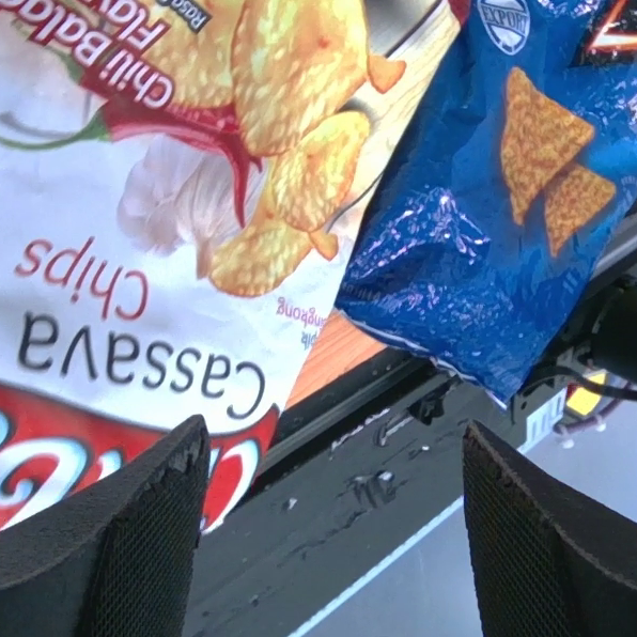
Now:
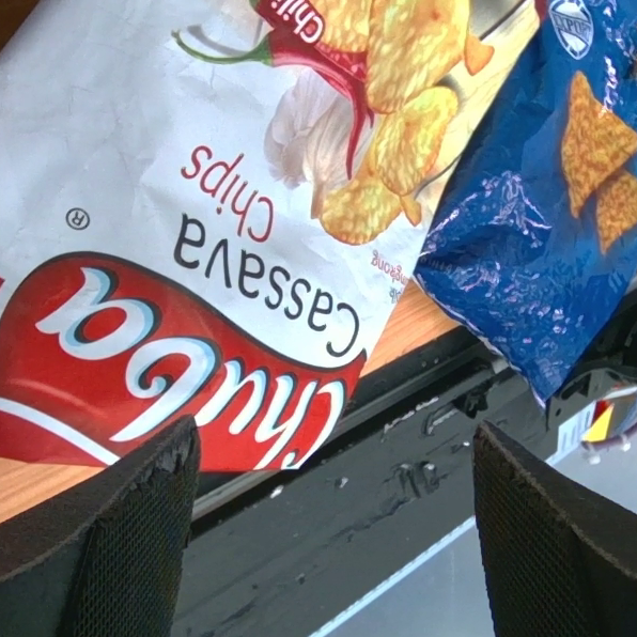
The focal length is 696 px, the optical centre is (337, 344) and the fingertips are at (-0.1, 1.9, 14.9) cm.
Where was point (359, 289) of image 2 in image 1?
[263, 343]
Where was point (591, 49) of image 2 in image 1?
[528, 41]
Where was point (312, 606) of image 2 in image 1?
[270, 623]
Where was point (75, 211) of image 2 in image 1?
out of view
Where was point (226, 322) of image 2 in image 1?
[94, 415]
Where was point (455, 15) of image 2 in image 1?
[349, 38]
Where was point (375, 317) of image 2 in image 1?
[285, 370]
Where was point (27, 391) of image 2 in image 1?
out of view
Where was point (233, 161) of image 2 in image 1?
[82, 246]
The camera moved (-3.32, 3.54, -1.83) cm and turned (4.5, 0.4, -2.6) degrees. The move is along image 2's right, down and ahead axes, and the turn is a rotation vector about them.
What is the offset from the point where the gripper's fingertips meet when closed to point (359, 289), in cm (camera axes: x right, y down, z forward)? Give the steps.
In image 1: (263, 343)
Lens distortion: small
Corrected for the turn = (263, 343) rotated by (-4.5, -0.4, 2.6) degrees = (257, 394)
Disparity in y = 394 − 289 = 105 px
Pixels from centre = 394 − 344 = 50 px
Depth = (focal length × move down − pixels from centre × move ahead) / disparity = (696 × 3.54 − 50 × (-1.83)) / 105 = (2463.84 − (-91.5)) / 105 = 2555.34 / 105 = 24.3 cm
Right of the camera = (x − centre x) × depth / focal length = (359 − 337) × 24.3 / 696 = 0.8 cm
Down from the camera = (y − centre y) × depth / focal length = (289 − 344) × 24.3 / 696 = -1.9 cm
From the fingertips = (right, down, depth) − fingertips = (0.8, -1.9, 24.3) − (-0.1, 1.9, 14.9) = (0.9, -3.8, 9.4) cm
Between the fingers? no
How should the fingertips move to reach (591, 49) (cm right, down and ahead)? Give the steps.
In image 1: (528, 41)
Lens distortion: small
Corrected for the turn = (528, 41) rotated by (-4.5, -0.4, 2.6) degrees = (529, 113)
Disparity in y = 113 − 49 = 64 px
Pixels from centre = 113 − 344 = -231 px
Depth = (focal length × move down − pixels from centre × move ahead) / disparity = (696 × 3.54 − (-231) × (-1.83)) / 64 = (2463.84 − 422.73) / 64 = 2041.11 / 64 = 31.9 cm
Right of the camera = (x − centre x) × depth / focal length = (591 − 337) × 31.9 / 696 = 11.6 cm
Down from the camera = (y − centre y) × depth / focal length = (49 − 344) × 31.9 / 696 = -13.5 cm
From the fingertips = (right, down, depth) − fingertips = (11.6, -13.5, 31.9) − (-0.1, 1.9, 14.9) = (11.7, -15.4, 17.0) cm
Between the fingers? no
